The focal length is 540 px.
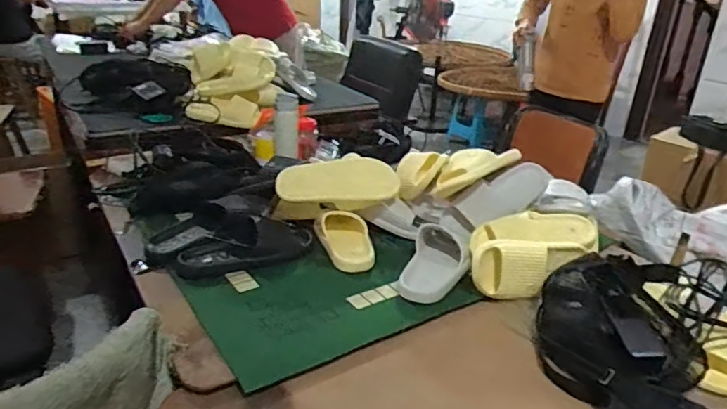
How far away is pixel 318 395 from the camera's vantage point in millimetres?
721

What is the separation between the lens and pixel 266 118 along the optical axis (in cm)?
153.2

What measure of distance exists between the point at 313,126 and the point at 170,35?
1496 millimetres

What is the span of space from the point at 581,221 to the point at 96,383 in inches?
34.89

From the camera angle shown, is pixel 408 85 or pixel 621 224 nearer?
pixel 621 224

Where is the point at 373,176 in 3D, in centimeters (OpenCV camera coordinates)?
(2.1, -5.8, 112.9)

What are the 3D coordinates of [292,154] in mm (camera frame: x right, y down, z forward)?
(-185, -130, 1396)

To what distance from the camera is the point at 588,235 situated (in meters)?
1.03

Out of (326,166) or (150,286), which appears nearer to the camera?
(150,286)

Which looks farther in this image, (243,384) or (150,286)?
(150,286)

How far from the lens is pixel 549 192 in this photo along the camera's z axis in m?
1.15

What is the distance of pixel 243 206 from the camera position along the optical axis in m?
1.07

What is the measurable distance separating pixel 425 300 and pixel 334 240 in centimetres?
22.7

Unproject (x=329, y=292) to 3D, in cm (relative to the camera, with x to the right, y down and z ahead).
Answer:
(-5.8, 15.0, 91.8)

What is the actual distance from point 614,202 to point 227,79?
111.8 cm

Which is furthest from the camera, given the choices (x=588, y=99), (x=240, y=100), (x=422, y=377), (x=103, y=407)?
(x=588, y=99)

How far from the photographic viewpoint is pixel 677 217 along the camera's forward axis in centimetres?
138.2

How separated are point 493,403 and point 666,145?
6.073 feet

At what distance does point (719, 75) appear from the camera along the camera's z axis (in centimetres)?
229.9

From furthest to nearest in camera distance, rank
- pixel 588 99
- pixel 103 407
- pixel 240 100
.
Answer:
pixel 588 99, pixel 240 100, pixel 103 407

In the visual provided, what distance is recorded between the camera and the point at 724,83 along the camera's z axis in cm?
228.3

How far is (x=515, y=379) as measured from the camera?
2.519 feet

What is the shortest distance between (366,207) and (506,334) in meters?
0.41
